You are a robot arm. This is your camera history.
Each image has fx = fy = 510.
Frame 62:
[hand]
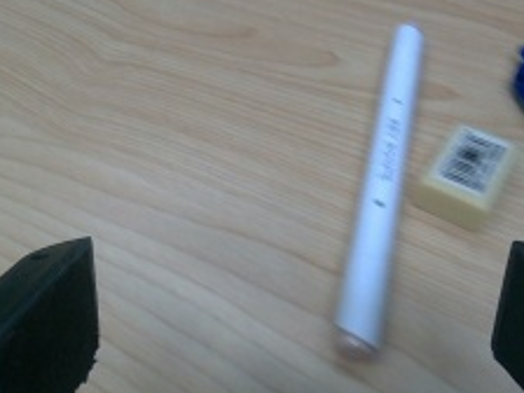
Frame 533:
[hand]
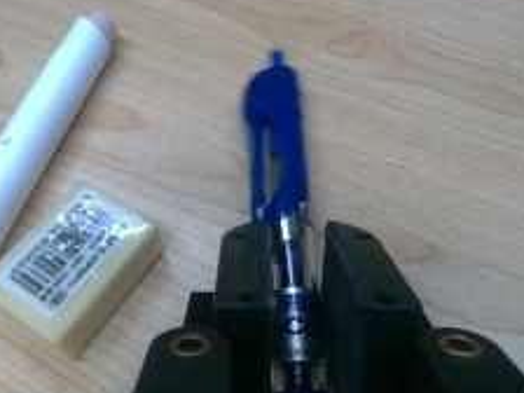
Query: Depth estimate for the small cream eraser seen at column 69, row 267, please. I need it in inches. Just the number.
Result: 4.0
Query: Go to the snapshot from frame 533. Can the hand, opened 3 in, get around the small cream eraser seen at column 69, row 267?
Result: Yep.
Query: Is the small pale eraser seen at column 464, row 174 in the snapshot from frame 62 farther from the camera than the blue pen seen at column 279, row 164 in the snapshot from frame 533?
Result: Yep.
